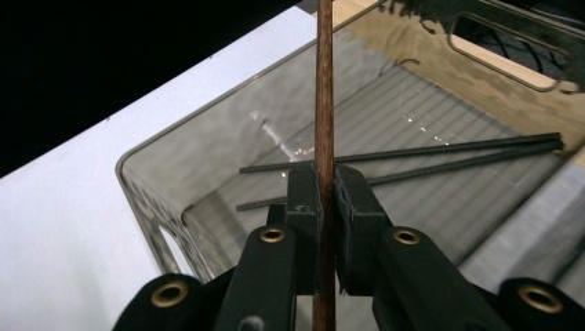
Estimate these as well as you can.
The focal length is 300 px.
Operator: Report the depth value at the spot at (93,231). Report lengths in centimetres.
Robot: It's about 23.7 centimetres away.
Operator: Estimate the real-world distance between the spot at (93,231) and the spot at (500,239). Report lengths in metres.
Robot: Around 0.294 metres, point to point.
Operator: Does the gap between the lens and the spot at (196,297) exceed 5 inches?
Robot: No.
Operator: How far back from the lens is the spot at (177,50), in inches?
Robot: It's 15.3 inches away.
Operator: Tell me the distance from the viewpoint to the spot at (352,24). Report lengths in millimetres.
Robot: I'd estimate 216 millimetres.
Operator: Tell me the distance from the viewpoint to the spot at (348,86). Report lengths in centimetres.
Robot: Depth: 26.2 centimetres.
